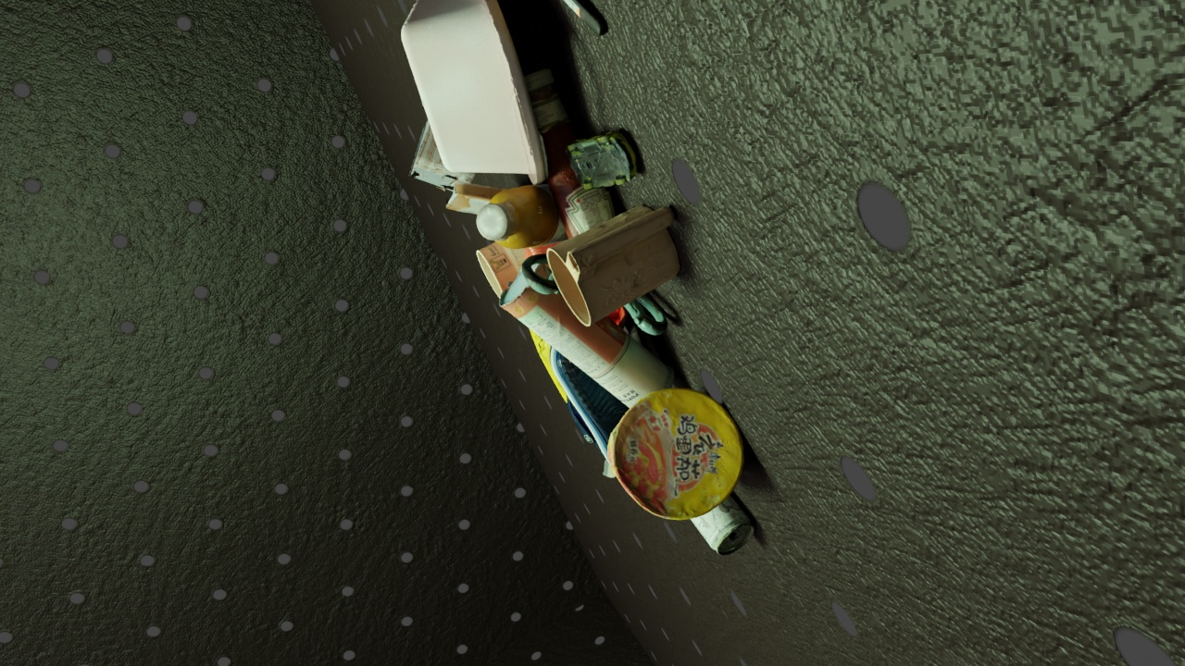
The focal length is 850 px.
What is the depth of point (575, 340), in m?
0.940
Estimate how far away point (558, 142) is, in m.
0.858
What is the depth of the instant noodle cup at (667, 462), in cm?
94.3
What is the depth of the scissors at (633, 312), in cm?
91.2
